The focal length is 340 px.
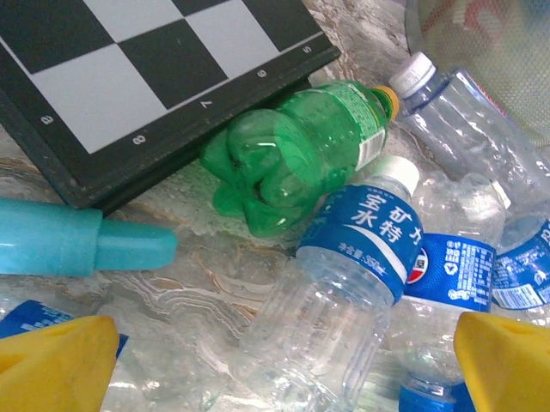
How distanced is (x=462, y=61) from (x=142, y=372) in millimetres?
317

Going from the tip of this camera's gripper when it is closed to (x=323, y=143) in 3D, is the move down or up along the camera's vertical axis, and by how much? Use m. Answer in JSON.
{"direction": "up", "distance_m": 0.066}

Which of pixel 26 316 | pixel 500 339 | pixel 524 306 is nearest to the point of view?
pixel 500 339

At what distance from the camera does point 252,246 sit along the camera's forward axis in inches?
8.17

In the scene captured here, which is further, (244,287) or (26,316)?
(244,287)

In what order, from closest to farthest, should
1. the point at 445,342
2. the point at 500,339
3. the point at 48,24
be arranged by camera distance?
the point at 500,339, the point at 48,24, the point at 445,342

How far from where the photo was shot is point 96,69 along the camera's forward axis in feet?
0.500

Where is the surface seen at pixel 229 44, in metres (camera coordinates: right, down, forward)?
(-0.028, -0.090, 0.185)

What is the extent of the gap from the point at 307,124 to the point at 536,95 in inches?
8.12

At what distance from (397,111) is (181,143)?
17.0cm

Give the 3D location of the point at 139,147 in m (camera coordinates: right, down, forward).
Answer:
(-0.063, -0.027, 0.153)

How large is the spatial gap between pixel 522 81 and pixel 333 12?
0.518 feet

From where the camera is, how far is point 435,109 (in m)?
0.253

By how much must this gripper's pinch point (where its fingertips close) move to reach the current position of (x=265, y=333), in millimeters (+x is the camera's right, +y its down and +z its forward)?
(-8, 23, 60)

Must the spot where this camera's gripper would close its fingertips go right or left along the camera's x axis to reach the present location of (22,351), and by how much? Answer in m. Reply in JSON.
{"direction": "left", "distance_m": 0.056}

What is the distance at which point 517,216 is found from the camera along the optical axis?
9.80 inches

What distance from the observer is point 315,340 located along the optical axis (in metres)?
0.149

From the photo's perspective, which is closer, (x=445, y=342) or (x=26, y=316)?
(x=26, y=316)

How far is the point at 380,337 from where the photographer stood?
16.3cm

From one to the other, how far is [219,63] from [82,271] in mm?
123

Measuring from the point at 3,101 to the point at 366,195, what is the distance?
0.170 metres

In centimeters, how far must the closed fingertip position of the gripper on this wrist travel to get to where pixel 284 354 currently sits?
5.9

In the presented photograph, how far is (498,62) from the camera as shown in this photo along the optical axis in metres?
0.254

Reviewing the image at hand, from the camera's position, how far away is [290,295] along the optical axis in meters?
0.164

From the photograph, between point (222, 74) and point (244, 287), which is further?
point (244, 287)

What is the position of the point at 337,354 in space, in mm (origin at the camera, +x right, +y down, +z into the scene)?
(25, 65, 147)

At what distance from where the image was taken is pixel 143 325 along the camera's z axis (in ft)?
0.568
